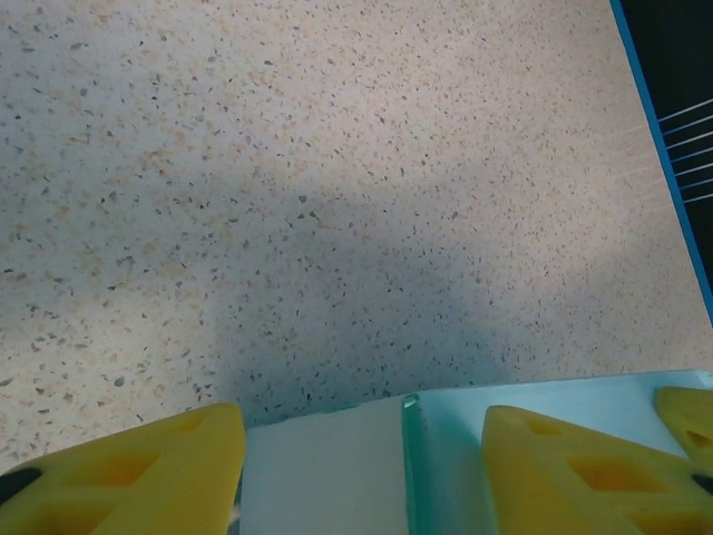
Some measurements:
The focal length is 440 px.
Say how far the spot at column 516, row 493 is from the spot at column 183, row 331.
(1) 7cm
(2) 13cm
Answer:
2
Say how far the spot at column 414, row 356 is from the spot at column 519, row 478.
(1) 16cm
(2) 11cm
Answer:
1
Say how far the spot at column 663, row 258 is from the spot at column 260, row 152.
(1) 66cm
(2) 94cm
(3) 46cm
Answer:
3
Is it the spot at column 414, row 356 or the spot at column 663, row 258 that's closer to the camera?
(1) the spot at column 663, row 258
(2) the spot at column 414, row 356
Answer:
2
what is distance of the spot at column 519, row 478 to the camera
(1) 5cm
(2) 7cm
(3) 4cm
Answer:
2
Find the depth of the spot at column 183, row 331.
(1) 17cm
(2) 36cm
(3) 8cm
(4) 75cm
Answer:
1
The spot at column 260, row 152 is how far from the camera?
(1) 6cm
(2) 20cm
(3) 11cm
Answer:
2
